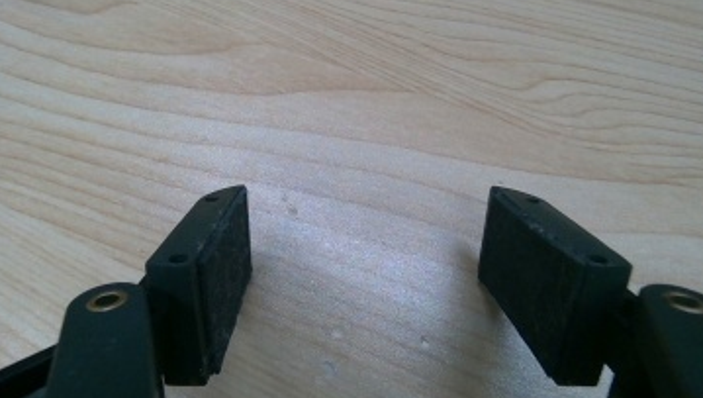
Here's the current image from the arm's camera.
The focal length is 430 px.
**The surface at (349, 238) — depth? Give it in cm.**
12.0 cm.

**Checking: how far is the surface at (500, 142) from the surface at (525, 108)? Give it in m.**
0.017 m.

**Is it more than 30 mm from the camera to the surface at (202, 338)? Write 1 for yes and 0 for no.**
1

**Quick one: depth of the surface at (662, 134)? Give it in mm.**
140 mm.

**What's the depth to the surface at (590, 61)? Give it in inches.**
6.0 in.

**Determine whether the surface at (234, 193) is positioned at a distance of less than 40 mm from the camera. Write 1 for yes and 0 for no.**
0

